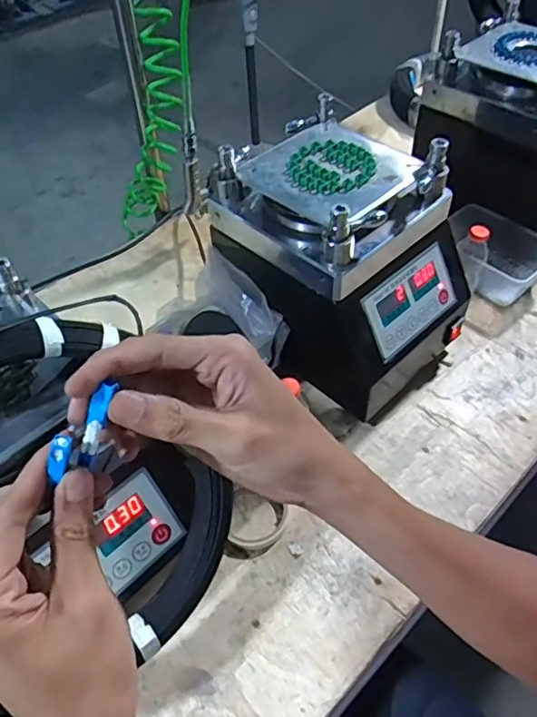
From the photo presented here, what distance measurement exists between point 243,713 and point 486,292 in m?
0.674

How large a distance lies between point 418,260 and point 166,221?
54.1 centimetres

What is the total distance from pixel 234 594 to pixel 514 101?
2.521ft

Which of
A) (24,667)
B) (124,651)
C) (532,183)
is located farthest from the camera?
(532,183)

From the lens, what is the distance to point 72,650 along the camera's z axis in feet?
0.797

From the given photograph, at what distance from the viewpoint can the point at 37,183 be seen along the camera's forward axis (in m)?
2.495

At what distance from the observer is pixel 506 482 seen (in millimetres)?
692

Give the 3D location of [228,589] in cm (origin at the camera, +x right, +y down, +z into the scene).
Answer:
(-4.5, 25.5, 62.0)

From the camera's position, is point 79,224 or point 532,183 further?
point 79,224

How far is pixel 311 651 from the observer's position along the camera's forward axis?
578 mm

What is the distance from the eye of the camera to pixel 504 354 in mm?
822

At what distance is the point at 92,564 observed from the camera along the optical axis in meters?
0.264

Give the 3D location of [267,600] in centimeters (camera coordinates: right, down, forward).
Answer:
(-0.1, 26.3, 61.1)

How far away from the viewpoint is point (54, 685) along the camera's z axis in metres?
0.237

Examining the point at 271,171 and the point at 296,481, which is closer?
the point at 296,481

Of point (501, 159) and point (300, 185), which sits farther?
point (501, 159)

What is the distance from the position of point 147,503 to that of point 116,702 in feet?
0.887

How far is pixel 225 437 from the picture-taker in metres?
0.279

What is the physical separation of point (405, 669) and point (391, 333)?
408 millimetres

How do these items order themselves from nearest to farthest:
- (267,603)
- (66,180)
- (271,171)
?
(267,603) < (271,171) < (66,180)

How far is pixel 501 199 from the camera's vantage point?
101.9 centimetres

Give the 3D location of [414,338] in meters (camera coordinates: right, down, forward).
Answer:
(0.181, -0.024, 0.696)

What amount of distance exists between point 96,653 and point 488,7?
1789 mm
